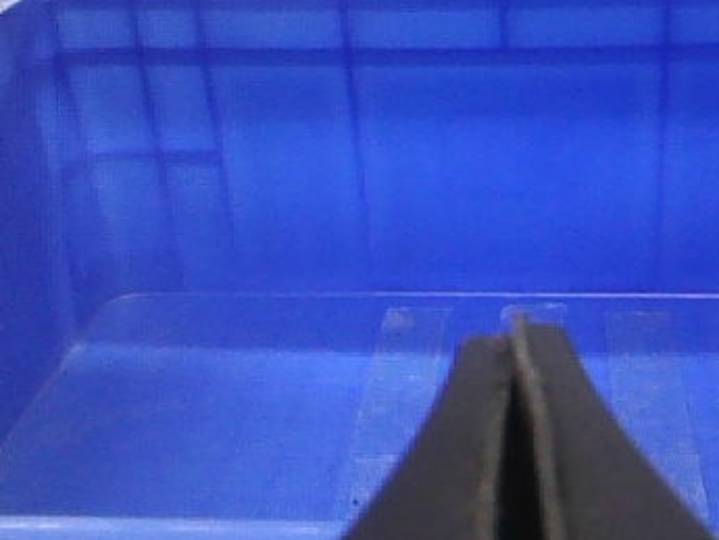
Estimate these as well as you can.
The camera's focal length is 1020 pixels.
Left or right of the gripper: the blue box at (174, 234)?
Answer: left
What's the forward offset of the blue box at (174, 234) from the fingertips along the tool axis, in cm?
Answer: 33.6
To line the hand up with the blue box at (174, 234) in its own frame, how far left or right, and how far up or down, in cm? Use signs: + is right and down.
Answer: (-15.2, 14.3)
